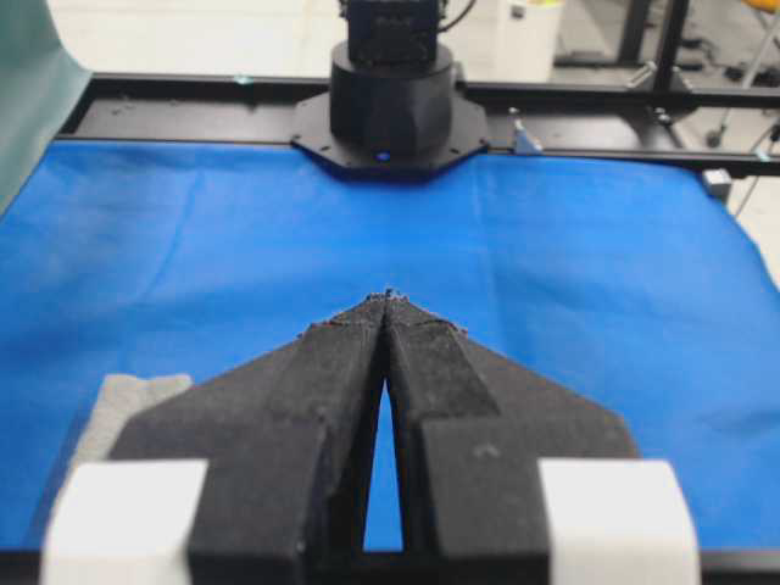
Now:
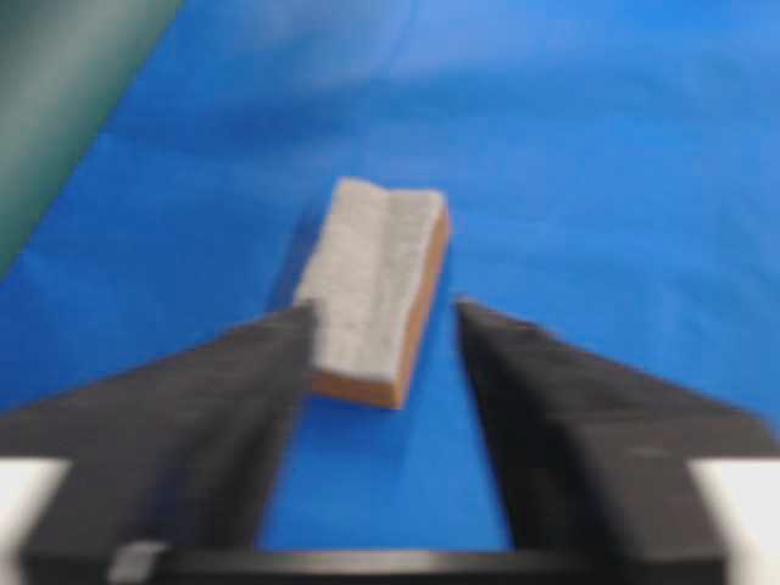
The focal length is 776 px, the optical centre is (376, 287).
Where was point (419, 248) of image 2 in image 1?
hidden
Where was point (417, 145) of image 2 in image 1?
[174, 352]
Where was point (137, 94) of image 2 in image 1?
out of view
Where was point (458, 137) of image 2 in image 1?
[207, 343]
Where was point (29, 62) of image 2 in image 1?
out of view
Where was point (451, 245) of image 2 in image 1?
hidden
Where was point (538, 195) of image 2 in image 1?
hidden
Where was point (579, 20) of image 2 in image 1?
[298, 254]
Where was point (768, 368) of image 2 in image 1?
hidden
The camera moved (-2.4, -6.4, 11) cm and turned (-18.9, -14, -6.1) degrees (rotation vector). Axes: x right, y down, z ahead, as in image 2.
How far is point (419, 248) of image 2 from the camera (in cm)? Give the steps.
Same point in image 1: hidden, so can't triangulate
Depth by eye ≈ 33.8 cm
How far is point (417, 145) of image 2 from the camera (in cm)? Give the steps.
Same point in image 1: (174, 352)
Lens distortion: small
Corrected for the turn = (174, 352) rotated by (18.9, 14, 6.1) degrees = (374, 81)
Shift in y = 81 - 145 = -64 px
Pixels from centre = 81 - 287 = -206 px
Depth = (focal length · move down - pixels from centre · move ahead) / shift = (776 · (-6.4) - (-206) · 11) / (-64) = (-4966.4 - (-2266)) / (-64) = -2700.4 / (-64) = 42.2 cm
